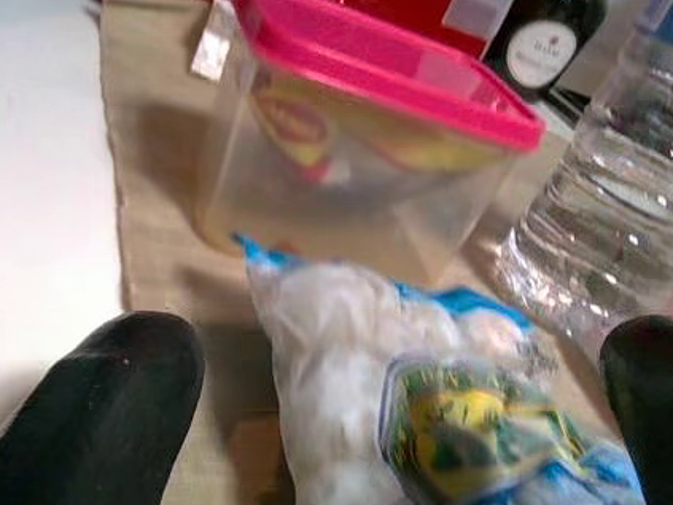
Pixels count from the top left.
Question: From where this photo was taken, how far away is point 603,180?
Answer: I'd say 8.4 in.

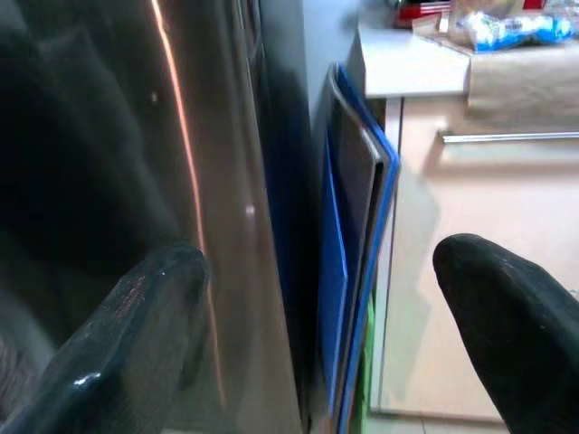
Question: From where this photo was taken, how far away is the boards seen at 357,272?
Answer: I'd say 17.1 in.

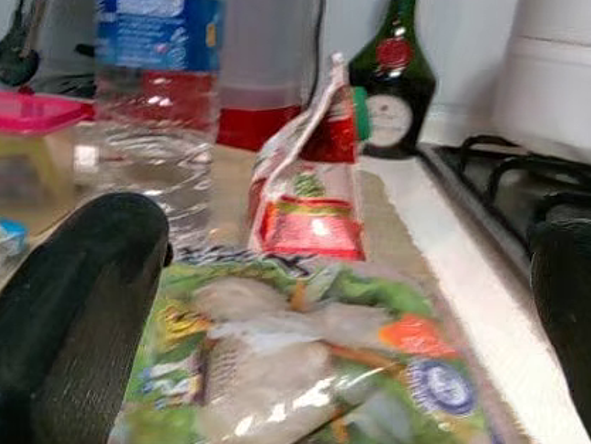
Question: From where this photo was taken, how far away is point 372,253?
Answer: I'd say 13.2 in.

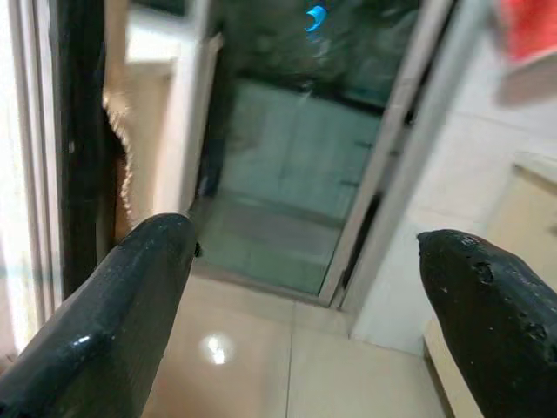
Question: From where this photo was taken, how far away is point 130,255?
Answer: I'd say 2.8 in.

